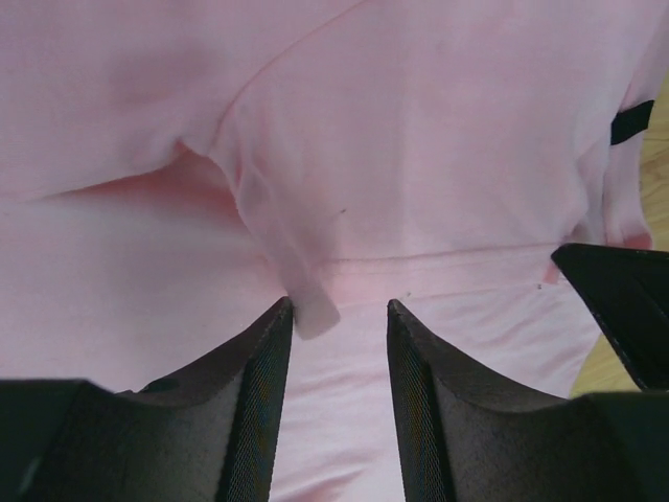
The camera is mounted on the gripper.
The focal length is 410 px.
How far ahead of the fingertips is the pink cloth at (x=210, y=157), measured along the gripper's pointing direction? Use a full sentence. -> Measured along the approach axis, the fingertips are short of the pink cloth by 0.031 metres.
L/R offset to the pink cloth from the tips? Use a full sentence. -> For the fingers to line up with the pink cloth, the hand should shift 0.043 metres to the left.
